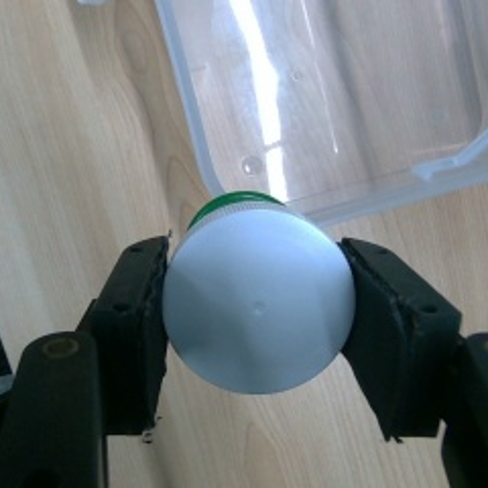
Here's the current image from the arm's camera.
| the bottle aperture needed | 4.0 centimeters |
